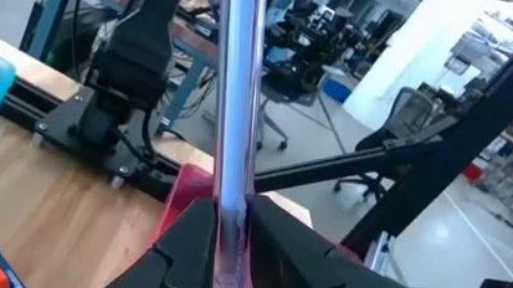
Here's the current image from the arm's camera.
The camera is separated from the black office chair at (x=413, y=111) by 3482 mm.
